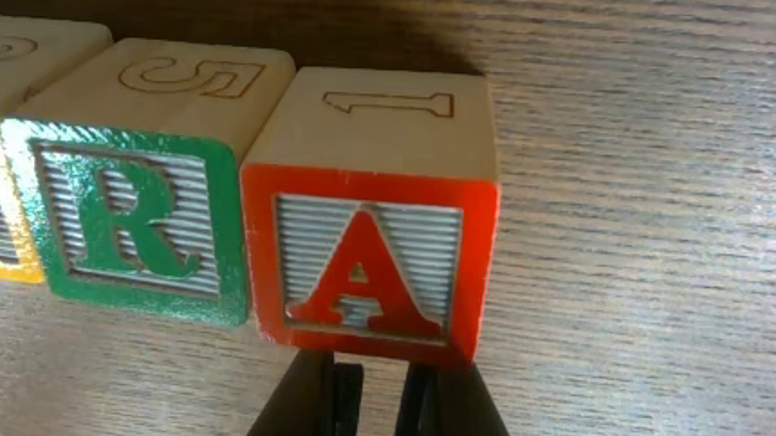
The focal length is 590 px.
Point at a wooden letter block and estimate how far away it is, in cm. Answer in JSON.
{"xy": [129, 141], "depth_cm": 6.9}
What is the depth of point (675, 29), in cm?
8.2
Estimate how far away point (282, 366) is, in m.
0.132
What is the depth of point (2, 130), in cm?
7.2
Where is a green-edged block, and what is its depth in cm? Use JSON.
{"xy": [118, 186], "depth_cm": 7.3}
